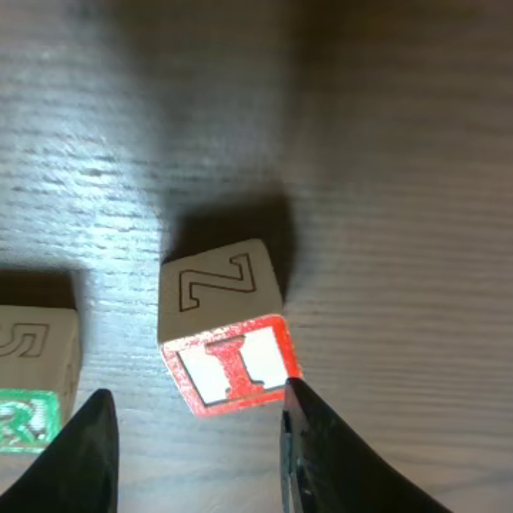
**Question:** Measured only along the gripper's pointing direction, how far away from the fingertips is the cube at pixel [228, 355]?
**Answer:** roughly 1.9 cm

